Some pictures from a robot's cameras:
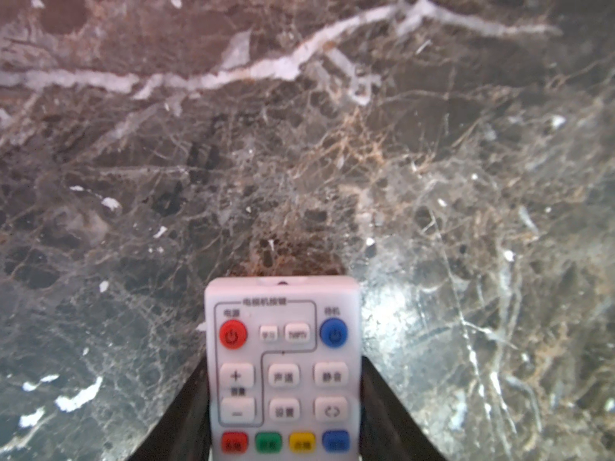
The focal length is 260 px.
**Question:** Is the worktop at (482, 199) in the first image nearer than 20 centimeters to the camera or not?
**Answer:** yes

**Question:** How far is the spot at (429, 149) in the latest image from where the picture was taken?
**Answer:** about 9 centimeters

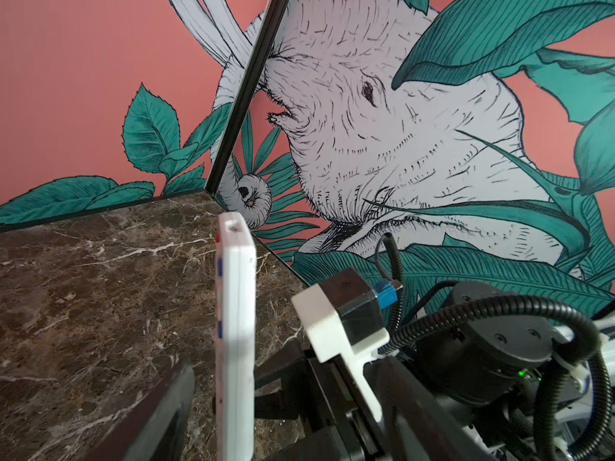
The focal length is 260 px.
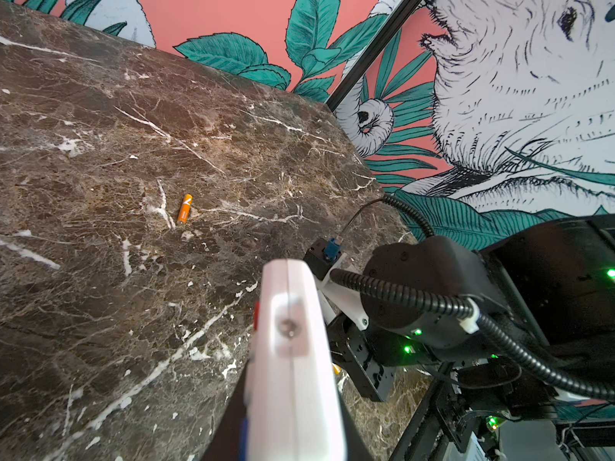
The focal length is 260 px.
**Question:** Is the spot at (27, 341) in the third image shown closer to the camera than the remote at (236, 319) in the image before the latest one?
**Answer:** no

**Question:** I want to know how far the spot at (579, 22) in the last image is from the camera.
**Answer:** about 56 centimeters

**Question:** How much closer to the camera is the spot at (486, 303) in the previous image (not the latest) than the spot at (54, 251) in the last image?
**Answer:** 6 centimeters

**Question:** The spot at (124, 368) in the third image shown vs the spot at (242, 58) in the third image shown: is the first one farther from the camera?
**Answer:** no

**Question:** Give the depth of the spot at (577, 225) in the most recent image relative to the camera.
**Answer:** about 19 centimeters

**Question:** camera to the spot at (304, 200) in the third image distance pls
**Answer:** about 51 centimeters

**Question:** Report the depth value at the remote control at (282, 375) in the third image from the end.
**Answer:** about 8 centimeters

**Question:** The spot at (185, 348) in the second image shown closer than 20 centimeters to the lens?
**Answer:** no

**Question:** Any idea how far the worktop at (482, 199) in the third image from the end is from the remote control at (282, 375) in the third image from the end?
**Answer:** about 9 centimeters

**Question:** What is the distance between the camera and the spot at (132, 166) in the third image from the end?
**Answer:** about 8 centimeters

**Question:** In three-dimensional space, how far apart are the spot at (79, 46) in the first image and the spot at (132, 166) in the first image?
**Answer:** about 4 centimeters

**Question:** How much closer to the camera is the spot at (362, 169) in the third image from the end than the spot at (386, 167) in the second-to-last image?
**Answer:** 56 centimeters

